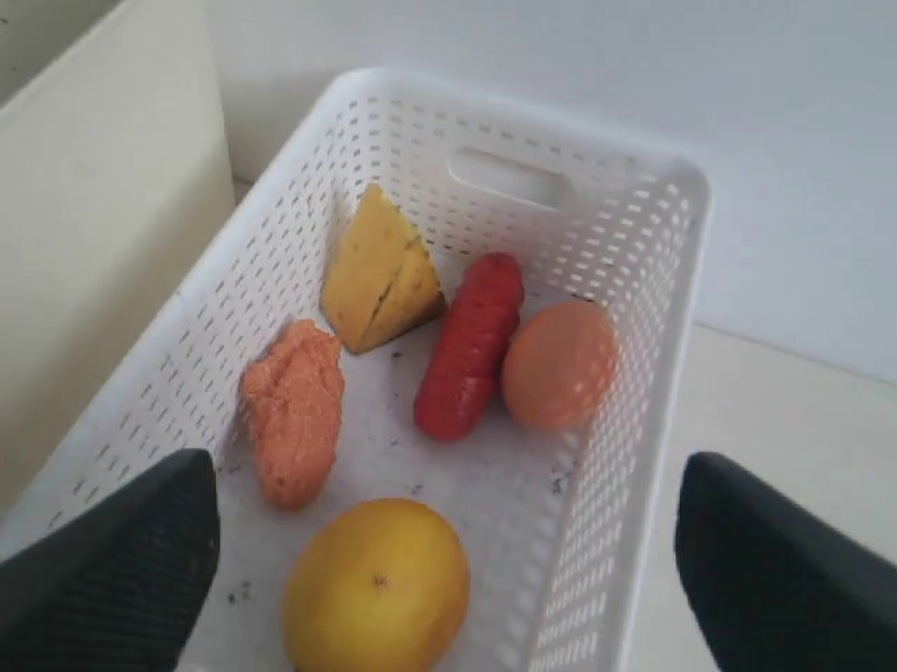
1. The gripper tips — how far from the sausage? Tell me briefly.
Straight-line range from the fingertips to the sausage: 14.9 centimeters.
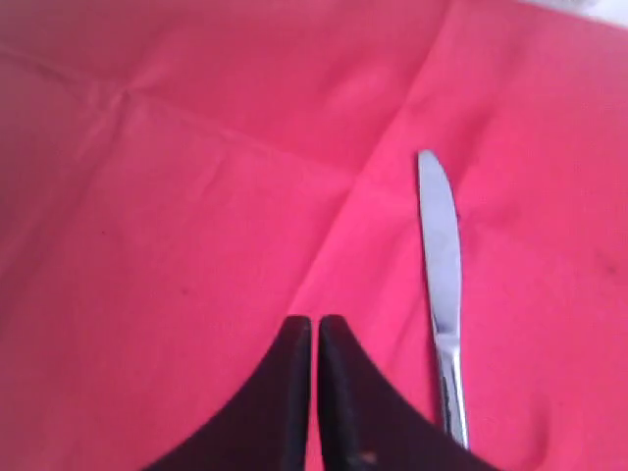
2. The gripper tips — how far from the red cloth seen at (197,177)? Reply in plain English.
Straight-line range from the fingertips to the red cloth: 17.4 centimeters.
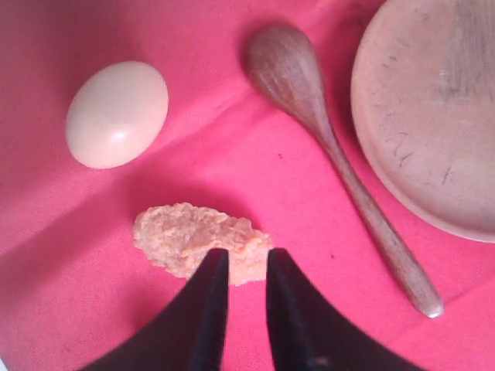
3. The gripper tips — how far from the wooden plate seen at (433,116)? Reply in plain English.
Straight-line range from the fingertips to the wooden plate seen at (433,116): 14.6 centimeters.
